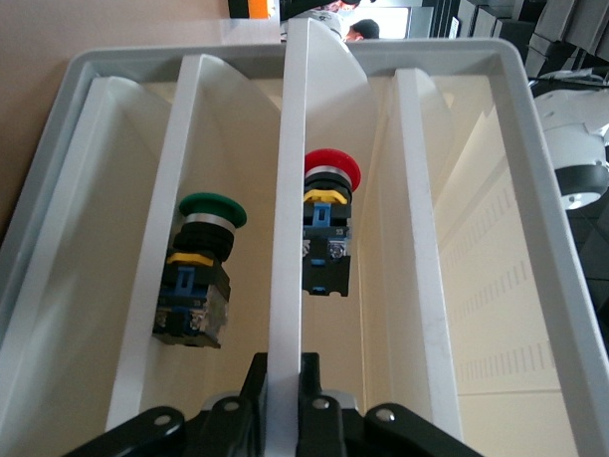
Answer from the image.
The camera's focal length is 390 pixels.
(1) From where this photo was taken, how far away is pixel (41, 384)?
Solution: 19.8 centimeters
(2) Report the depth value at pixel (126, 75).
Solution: 26.0 centimeters
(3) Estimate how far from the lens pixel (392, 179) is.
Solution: 24.7 centimeters
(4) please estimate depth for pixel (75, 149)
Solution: 23.2 centimeters
